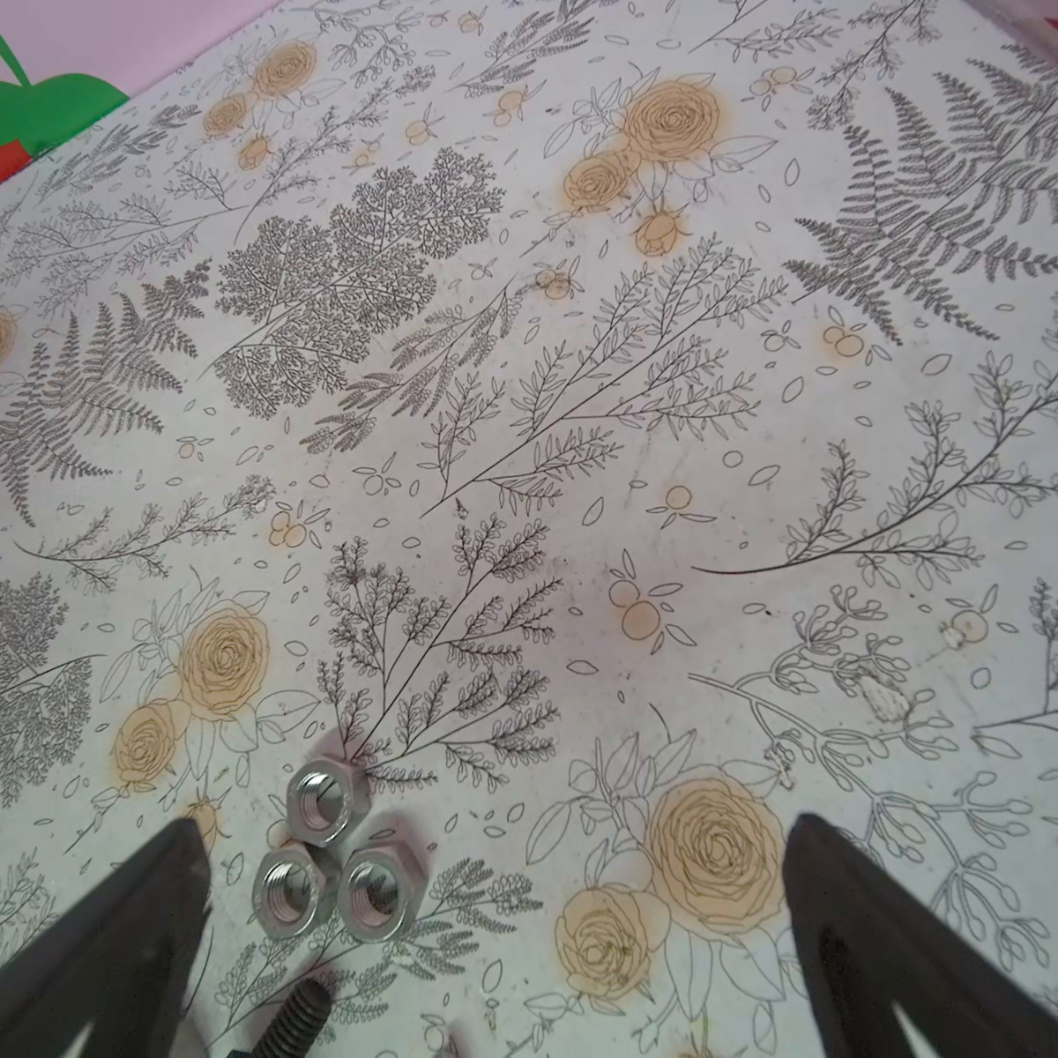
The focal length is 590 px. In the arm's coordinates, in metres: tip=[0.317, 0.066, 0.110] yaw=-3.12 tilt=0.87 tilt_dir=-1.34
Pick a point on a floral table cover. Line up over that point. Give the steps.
Floral table cover: at (656, 420)
Where the gripper would land: (577, 817)
Error right in the image: about 0.036 m
Error up in the image: about 0.125 m
Image right, in the arm's axes = (cos(yaw), sin(yaw)) = (cos(-3.12), sin(-3.12)) = (-1.000, -0.022)
Image up, in the arm's axes = (-sin(yaw), cos(yaw)) = (0.022, -1.000)
Move = error right * image right + error up * image up = 0.036 * (-1.000, -0.022) + 0.125 * (0.022, -1.000) = (-0.033, -0.126) m
New position = tip + move = (0.317, 0.066) + (-0.033, -0.126) = (0.284, -0.060) m
Distance to move = sqrt((-0.033)^2 + (-0.126)^2) = 0.130 m
Lined up to begin with (within 0.02 m)? 0.130 >= 0.02, so no
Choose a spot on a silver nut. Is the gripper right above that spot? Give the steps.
Silver nut: at (385, 879)
Where the gripper would land: (577, 817)
Error right in the image: about -0.062 m
Error up in the image: about -0.019 m
Image right, in the arm's axes = (cos(yaw), sin(yaw)) = (cos(-3.12), sin(-3.12)) = (-1.000, -0.022)
Image up, in the arm's axes = (-sin(yaw), cos(yaw)) = (0.022, -1.000)
Move = error right * image right + error up * image up = -0.062 * (-1.000, -0.022) + (-0.019) * (0.022, -1.000) = (0.062, 0.020) m
New position = tip + move = (0.317, 0.066) + (0.062, 0.020) = (0.379, 0.086) m
Distance to move = sqrt(0.062^2 + 0.020^2) = 0.065 m
Lined up (within 0.02 m)? 0.065 >= 0.02, so no
